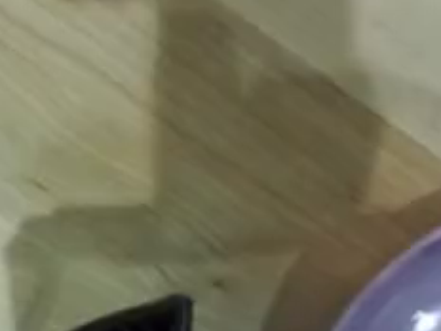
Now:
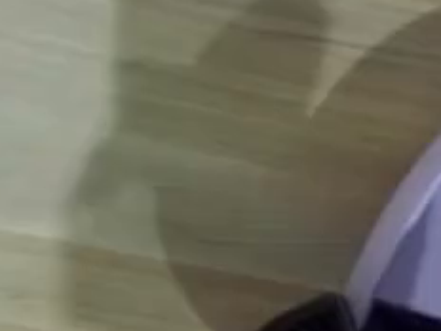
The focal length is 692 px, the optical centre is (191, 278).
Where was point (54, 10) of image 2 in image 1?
out of view
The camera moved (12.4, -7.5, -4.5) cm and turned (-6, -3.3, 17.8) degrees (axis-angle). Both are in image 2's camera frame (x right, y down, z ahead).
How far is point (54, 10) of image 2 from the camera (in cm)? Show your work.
Same point in image 1: out of view, so can't triangulate
Depth by eye ≈ 23.0 cm
